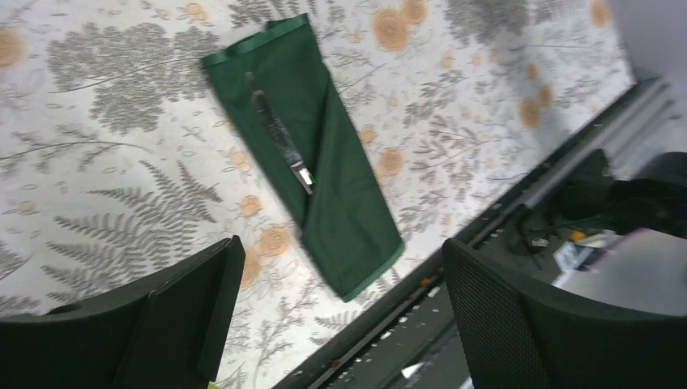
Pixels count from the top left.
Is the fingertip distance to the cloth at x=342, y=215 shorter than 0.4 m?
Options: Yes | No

Yes

